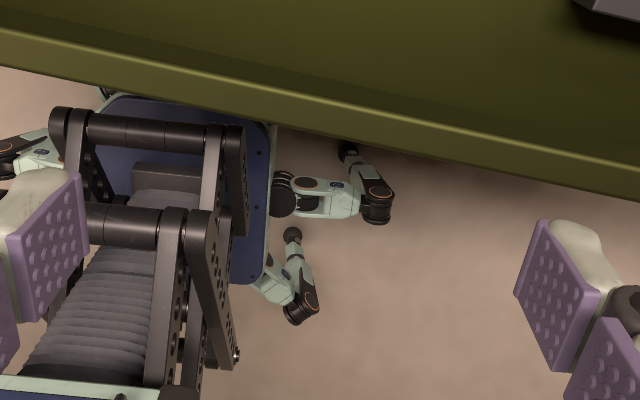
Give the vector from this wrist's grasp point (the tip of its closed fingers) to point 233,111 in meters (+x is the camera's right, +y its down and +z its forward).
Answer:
(-0.060, -0.072, 0.274)

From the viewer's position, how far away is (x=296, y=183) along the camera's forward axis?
1.07m

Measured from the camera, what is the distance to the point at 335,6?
42.4 centimetres

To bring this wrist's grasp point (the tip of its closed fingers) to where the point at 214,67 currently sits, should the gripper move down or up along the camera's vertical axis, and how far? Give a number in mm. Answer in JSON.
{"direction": "up", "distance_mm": 103}

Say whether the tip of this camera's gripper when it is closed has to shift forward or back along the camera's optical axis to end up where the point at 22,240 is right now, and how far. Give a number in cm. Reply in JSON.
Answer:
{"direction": "back", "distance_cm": 3.1}

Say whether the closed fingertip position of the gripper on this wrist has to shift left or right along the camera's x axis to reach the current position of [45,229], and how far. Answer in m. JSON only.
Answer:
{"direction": "left", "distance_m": 0.054}

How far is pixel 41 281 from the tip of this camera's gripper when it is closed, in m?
0.06

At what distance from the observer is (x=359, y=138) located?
42.1 centimetres

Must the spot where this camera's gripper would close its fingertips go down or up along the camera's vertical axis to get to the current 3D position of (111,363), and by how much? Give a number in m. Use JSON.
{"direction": "down", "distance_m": 0.171}

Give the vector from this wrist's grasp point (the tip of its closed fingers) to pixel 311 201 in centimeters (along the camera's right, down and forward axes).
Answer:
(-1.3, -0.5, 93.2)

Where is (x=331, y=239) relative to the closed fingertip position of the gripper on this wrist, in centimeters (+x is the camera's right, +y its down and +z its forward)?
(3.2, 9.0, 128.6)

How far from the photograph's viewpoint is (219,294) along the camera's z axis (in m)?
0.71

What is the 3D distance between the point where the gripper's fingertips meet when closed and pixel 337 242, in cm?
129.5

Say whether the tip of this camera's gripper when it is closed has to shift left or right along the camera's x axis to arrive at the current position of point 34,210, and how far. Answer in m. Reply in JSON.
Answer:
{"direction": "left", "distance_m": 0.055}

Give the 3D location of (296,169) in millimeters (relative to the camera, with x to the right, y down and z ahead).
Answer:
(-55, -71, 1332)

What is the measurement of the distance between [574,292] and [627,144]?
16.35 inches

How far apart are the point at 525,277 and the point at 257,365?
5.236 ft

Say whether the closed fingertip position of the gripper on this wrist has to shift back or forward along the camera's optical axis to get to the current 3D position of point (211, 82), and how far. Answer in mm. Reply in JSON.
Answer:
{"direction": "forward", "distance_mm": 264}

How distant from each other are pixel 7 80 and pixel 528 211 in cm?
121.8

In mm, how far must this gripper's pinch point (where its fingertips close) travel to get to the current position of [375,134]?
288
